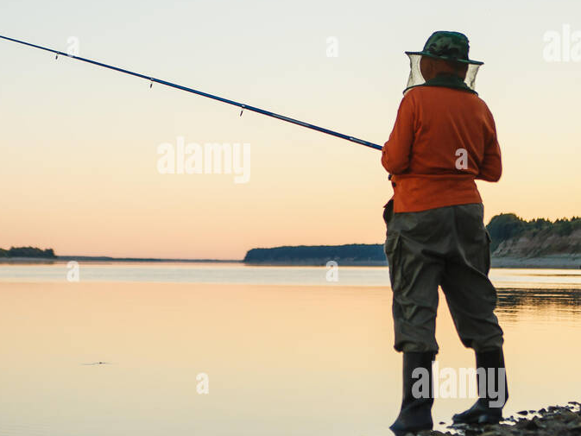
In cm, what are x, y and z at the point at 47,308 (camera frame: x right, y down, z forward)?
(-534, 200, 1855)

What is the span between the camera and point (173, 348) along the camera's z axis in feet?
37.9

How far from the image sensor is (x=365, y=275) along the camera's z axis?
56293 mm

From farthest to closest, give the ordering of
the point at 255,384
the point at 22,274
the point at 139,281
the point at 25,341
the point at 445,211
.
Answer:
the point at 22,274 → the point at 139,281 → the point at 25,341 → the point at 255,384 → the point at 445,211

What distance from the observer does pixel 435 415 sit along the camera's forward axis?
7120 millimetres

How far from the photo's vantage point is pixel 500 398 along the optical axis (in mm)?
6439

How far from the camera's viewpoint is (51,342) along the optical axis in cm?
1198

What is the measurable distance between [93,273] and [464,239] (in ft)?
195

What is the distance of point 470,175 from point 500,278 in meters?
41.1

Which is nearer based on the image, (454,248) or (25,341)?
(454,248)

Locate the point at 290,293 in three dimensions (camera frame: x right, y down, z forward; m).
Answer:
(-0.02, 2.39, 27.35)

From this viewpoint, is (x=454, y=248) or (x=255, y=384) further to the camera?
(x=255, y=384)

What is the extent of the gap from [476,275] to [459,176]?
73 centimetres

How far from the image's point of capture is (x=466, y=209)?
6202mm

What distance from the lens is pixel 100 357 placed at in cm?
1047

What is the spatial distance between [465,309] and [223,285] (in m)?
29.6

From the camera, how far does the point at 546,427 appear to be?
236 inches

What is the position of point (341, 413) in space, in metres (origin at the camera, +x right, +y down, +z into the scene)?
(0.42, 1.63, 7.30)

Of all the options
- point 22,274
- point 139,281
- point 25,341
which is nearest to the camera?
point 25,341

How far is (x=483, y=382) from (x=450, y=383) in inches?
88.0

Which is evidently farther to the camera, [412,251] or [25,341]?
[25,341]

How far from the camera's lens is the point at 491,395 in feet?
21.2

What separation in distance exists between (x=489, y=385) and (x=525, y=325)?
364 inches
